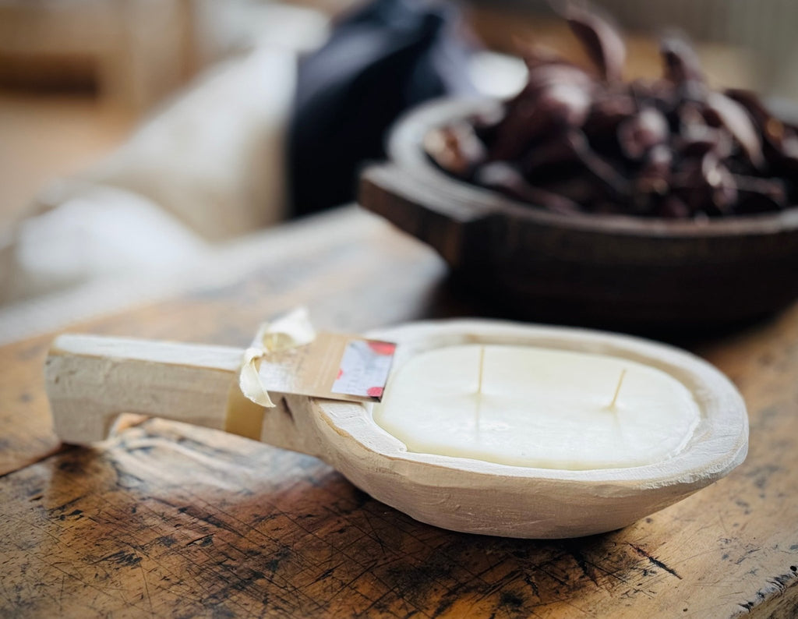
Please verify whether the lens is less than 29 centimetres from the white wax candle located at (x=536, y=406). No.
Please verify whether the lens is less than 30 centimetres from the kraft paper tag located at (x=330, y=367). No.
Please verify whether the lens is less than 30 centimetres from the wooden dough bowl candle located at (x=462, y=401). No.
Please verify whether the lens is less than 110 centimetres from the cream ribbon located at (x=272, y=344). Yes.
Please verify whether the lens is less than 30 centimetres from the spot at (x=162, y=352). No.
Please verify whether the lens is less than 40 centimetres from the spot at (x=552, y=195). No.
